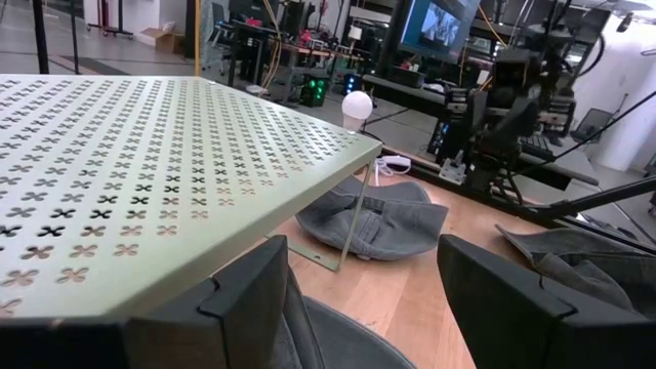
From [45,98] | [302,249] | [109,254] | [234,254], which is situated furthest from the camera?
[302,249]

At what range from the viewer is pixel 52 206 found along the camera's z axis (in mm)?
114

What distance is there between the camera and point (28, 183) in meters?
0.122

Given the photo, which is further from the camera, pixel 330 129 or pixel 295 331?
pixel 330 129

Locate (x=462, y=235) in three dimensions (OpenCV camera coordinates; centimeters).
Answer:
(21.6, 7.7, 54.2)

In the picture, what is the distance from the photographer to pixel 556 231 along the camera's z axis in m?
0.567

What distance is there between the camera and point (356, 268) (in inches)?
15.10

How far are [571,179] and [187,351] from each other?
1135 millimetres

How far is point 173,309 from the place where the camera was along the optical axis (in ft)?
0.199

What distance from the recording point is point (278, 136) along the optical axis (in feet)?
0.822

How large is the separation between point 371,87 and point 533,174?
607mm

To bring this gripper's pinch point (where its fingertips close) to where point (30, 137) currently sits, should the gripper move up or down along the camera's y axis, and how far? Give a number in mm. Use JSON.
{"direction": "up", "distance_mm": 42}

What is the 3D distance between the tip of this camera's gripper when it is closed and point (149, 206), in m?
0.083

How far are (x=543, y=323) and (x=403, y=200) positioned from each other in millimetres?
446

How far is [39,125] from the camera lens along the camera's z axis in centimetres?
16.7

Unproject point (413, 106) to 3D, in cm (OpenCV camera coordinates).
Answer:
(29.0, -28.7, 116.2)

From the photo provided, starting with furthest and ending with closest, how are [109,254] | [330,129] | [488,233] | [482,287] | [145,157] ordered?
[488,233], [330,129], [145,157], [109,254], [482,287]

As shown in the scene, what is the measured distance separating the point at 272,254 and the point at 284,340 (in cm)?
15.5

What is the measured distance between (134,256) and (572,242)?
0.628m

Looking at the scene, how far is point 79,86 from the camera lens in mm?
239

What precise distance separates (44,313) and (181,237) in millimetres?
43

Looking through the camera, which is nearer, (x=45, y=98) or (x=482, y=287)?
(x=482, y=287)

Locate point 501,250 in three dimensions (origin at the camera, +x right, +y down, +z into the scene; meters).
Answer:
(0.272, 0.100, 0.525)

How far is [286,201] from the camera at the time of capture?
16.2 cm

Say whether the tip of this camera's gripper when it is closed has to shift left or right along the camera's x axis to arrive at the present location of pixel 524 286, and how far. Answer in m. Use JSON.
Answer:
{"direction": "right", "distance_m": 0.030}

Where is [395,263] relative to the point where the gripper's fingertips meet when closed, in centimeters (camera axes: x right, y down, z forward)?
(7.0, 7.5, 30.2)

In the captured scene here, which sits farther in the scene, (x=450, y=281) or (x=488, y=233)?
(x=488, y=233)
